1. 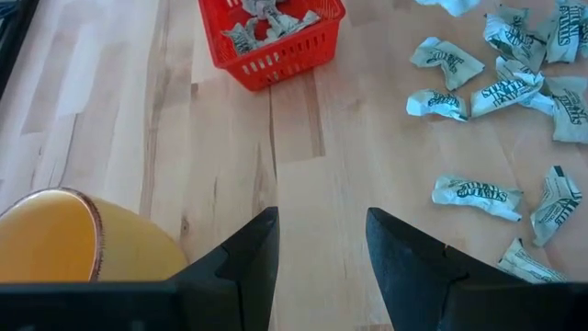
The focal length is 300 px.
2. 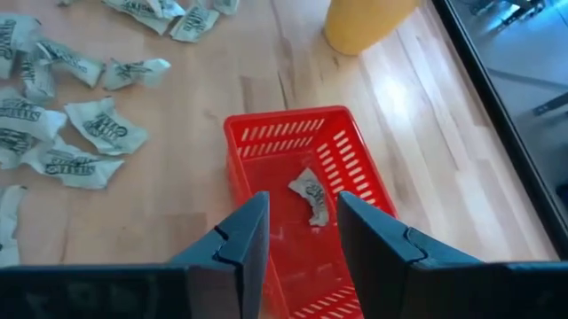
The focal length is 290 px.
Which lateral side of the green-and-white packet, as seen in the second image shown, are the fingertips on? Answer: right
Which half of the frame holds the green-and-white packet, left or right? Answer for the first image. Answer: right
